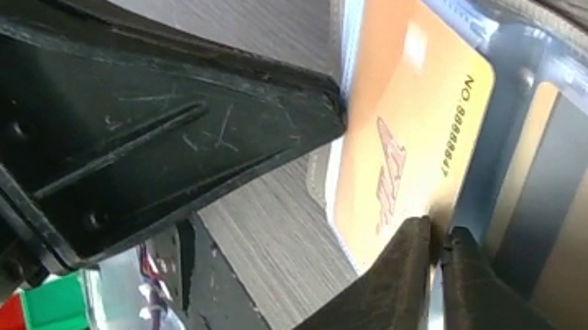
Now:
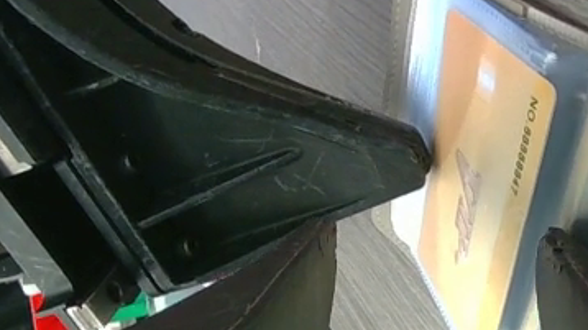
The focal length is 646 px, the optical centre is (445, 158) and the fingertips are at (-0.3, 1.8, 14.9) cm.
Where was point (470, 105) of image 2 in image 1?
[395, 73]
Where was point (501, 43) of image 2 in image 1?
[433, 9]
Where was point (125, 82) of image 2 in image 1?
[4, 37]
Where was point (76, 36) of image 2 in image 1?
out of view
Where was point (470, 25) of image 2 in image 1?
out of view
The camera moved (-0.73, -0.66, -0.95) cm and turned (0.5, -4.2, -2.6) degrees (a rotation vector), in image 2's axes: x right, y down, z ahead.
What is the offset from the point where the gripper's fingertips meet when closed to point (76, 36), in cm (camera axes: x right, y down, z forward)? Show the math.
In image 1: out of view, so can't triangulate
Depth by eye ≈ 15.1 cm
Right of the camera = (x − centre x) × depth / focal length = (76 − 445) × 15.1 / 646 = -8.6 cm
Down from the camera = (y − centre y) × depth / focal length = (36 − 158) × 15.1 / 646 = -2.9 cm
From the fingertips = (right, down, depth) − fingertips = (-8.6, -2.9, 15.1) − (-0.3, 1.8, 14.9) = (-8.3, -4.7, 0.2) cm
If I closed now, would that point be between the fingertips? no
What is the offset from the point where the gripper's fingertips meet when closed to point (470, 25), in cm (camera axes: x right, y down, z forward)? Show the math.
In image 1: out of view, so can't triangulate
Depth by eye ≈ 16.1 cm
Right of the camera = (x − centre x) × depth / focal length = (470 − 445) × 16.1 / 646 = 0.6 cm
Down from the camera = (y − centre y) × depth / focal length = (25 − 158) × 16.1 / 646 = -3.3 cm
From the fingertips = (right, down, depth) − fingertips = (0.6, -3.3, 16.1) − (-0.3, 1.8, 14.9) = (0.9, -5.1, 1.2) cm
If I closed now, would that point be between the fingertips? no
